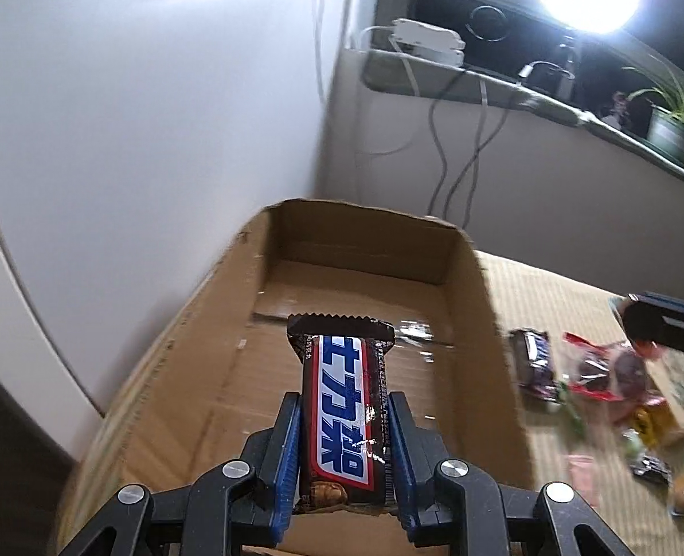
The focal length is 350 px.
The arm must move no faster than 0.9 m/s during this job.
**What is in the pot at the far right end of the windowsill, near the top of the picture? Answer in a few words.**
A green plant

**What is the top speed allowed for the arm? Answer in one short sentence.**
The arm may move at up to 0.9 m/s.

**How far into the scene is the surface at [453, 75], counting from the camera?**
about 53.7 centimeters

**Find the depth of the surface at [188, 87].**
about 21.7 centimeters

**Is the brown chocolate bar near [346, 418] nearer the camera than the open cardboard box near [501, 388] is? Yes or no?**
yes

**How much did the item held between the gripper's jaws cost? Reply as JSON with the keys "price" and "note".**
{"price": null, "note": "The price can't be told from the photo."}

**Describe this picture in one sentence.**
A black and blue gripper holds a dark-wrapped chocolate bar over an open cardboard box, with more wrapped items on the surface to the right and a bright lamp by the window behind.

